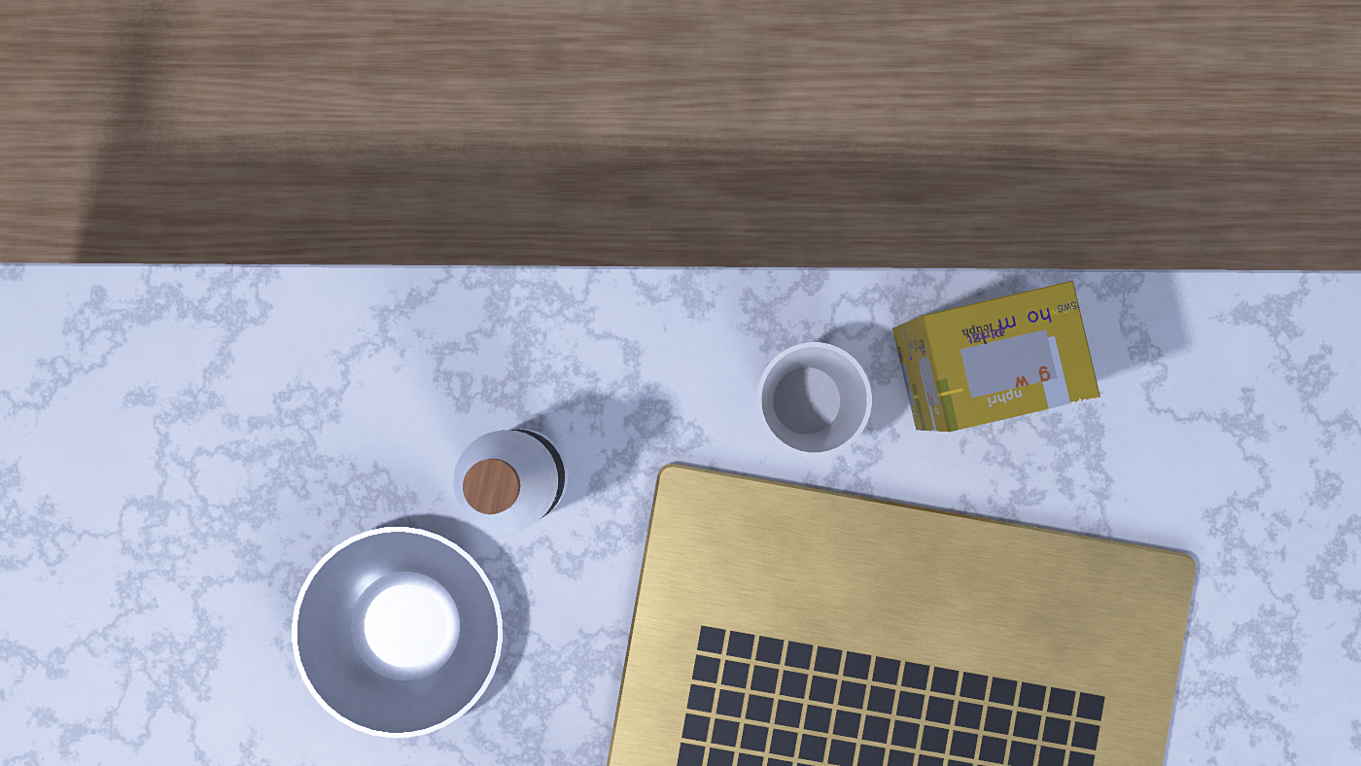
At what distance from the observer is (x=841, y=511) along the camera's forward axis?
4.499ft

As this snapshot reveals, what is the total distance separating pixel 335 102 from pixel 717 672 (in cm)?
104.9

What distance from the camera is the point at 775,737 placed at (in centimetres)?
136.8

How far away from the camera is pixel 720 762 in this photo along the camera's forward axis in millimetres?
1368

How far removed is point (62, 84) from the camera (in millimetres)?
2221

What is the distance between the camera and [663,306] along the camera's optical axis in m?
1.385

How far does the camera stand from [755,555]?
1.371 metres

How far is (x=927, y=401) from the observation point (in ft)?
4.206

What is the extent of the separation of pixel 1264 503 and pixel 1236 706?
133mm

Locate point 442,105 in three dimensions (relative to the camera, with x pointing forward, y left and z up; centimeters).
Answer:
(222.0, 24.7, 28.9)

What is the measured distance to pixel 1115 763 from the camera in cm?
136.9

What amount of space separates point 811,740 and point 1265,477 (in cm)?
34.0

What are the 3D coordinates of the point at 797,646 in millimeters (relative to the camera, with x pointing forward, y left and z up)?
(1369, -75, -169)

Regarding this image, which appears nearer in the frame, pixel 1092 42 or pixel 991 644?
pixel 991 644

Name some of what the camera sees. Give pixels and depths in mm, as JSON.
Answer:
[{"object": "box", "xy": [996, 359], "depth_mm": 1208}, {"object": "bottle", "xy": [509, 479], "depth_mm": 1153}]

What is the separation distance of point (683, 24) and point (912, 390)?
3.149 ft

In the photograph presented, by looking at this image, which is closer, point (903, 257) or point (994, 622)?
point (994, 622)
